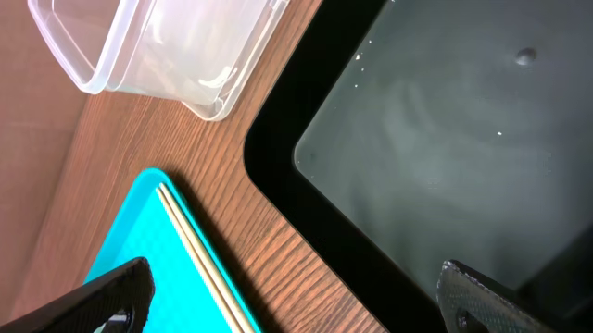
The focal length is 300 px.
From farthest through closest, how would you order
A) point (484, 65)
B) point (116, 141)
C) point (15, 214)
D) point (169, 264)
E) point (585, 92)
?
point (15, 214) → point (116, 141) → point (169, 264) → point (484, 65) → point (585, 92)

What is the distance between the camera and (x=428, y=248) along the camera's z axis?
16.5 cm

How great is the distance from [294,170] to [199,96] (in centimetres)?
10.5

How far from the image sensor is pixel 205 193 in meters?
0.28

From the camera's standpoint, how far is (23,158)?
1.457ft

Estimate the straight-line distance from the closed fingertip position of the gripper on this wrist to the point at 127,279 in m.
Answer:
0.05

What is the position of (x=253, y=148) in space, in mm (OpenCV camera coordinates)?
(-25, -11, 189)

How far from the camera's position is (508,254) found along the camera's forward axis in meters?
0.14

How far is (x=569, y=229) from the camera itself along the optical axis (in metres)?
0.13

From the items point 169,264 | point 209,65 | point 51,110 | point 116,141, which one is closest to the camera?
point 209,65

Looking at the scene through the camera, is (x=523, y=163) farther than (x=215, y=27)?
No

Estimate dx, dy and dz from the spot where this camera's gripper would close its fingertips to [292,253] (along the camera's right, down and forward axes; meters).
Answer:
(-0.001, 0.029, 0.123)

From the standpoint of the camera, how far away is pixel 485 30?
154 millimetres

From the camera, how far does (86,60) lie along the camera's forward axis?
212 millimetres

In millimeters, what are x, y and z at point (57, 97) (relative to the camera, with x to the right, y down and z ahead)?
(-337, -97, 425)

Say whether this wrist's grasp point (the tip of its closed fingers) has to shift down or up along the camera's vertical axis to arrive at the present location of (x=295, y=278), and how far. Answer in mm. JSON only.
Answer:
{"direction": "down", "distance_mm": 47}

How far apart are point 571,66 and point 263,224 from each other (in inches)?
7.90

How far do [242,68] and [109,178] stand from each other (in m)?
0.26

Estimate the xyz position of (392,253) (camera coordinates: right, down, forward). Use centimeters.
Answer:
(5.8, 5.2, 17.6)

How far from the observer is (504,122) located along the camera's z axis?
147 millimetres

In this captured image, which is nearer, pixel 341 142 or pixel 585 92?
pixel 585 92

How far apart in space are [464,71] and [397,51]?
40 mm

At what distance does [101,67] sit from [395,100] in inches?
6.83

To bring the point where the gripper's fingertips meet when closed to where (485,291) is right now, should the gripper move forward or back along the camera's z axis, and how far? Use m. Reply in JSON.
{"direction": "back", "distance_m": 0.023}

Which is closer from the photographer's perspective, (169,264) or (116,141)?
(169,264)

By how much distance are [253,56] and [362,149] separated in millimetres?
122

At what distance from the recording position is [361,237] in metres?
0.18
